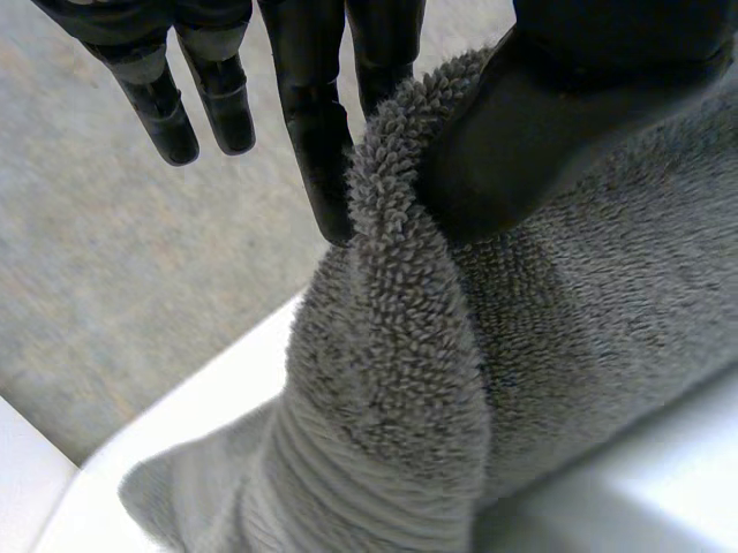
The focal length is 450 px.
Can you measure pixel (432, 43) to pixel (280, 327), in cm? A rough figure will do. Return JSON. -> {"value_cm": 50}
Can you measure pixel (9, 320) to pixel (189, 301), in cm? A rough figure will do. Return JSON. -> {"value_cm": 21}
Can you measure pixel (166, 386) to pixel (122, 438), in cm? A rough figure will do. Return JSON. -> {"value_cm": 8}
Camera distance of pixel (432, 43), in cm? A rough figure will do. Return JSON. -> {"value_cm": 71}
